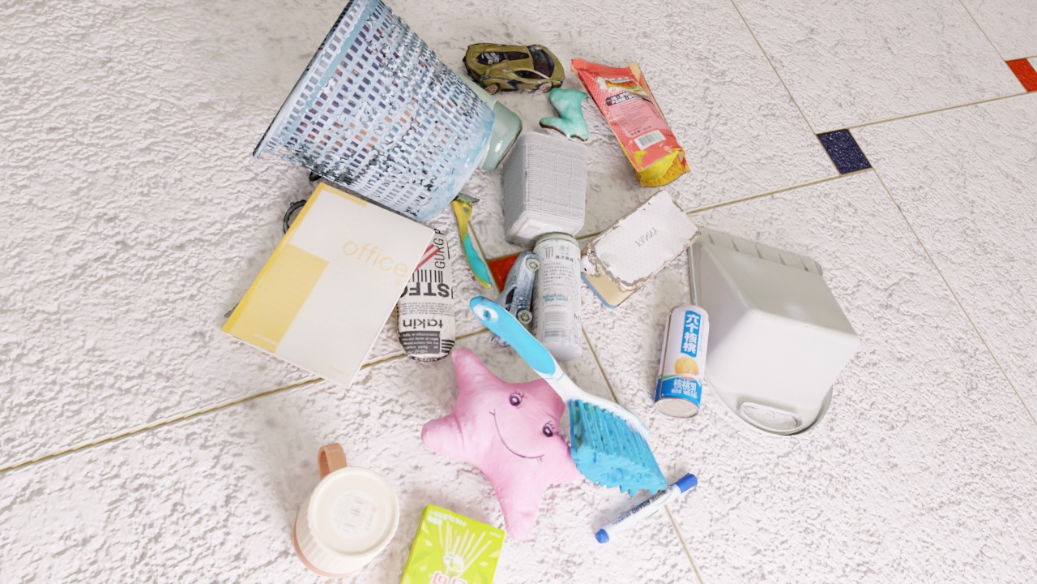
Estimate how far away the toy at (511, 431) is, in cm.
77.9
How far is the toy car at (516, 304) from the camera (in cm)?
86.1
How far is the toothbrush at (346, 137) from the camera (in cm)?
90.8
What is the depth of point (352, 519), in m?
0.631
